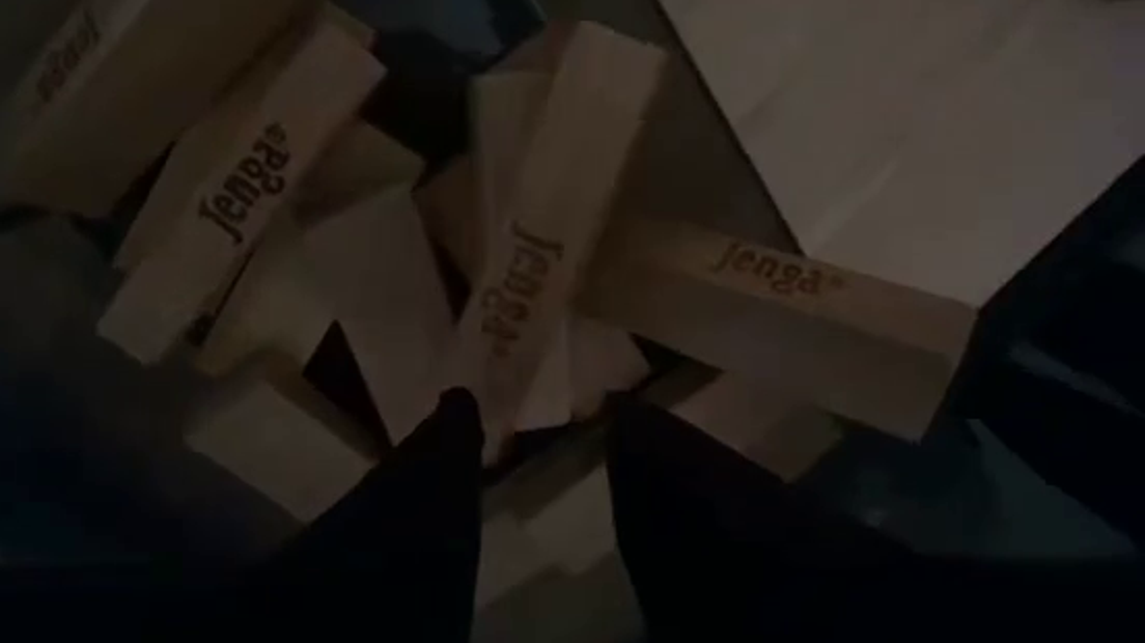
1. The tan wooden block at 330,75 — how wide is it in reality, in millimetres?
14
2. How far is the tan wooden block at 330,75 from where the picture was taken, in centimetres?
12
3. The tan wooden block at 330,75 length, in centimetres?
8
